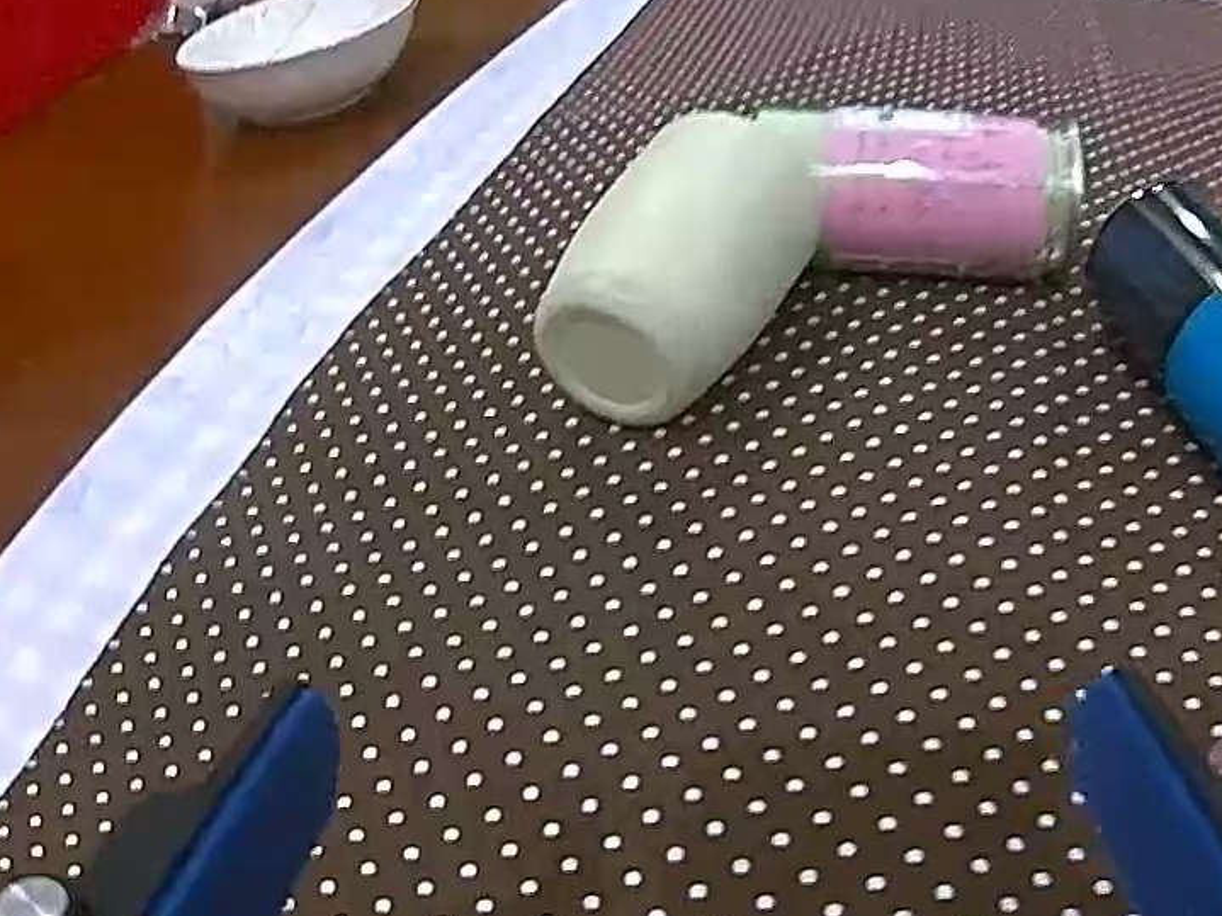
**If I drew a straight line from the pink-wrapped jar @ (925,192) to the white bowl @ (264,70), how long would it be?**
approximately 417 mm

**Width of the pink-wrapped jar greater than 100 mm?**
no

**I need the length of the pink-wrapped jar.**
approximately 103 mm

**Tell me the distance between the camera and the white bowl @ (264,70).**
approximately 576 mm

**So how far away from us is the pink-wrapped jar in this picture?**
approximately 390 mm

